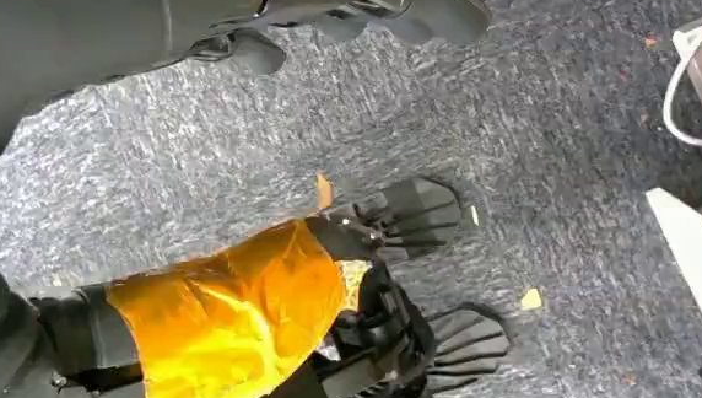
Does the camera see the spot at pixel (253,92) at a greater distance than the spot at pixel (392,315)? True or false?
true
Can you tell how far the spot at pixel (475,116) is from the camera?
70.3cm
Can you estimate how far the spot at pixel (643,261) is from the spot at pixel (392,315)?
50.0cm
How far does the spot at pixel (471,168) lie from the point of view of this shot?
72.0cm
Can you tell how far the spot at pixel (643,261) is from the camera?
67.7cm
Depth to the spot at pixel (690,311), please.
67.5cm
